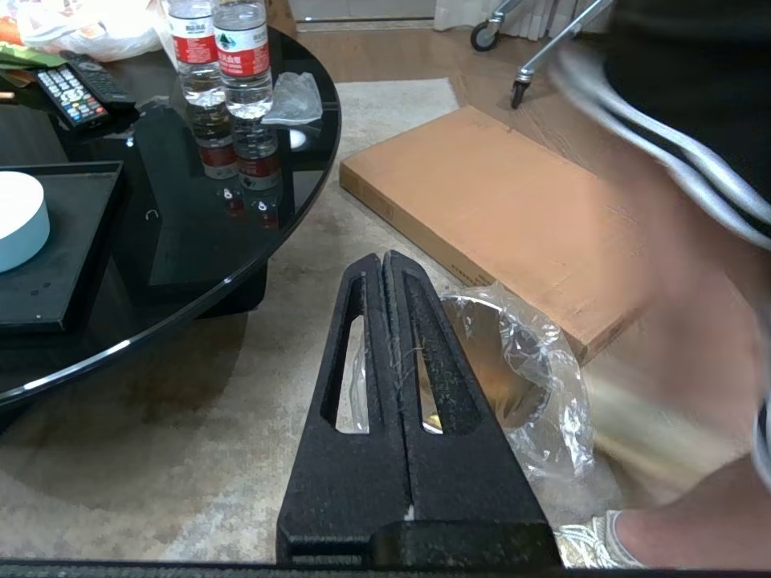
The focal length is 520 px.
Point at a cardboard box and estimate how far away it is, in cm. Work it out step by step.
Pixel: (512, 215)
Endpoints: (395, 137), (641, 305)
Apparent span = sqrt((641 - 395)**2 + (305 - 137)**2) = 298 px
True span ~ 68.9 cm
Distance = focal length * true span / apparent span = 520 * 68.9 / 298 = 120.2 cm
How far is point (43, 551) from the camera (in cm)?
73.0
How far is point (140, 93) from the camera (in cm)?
76.0
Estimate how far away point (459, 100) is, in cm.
156.0
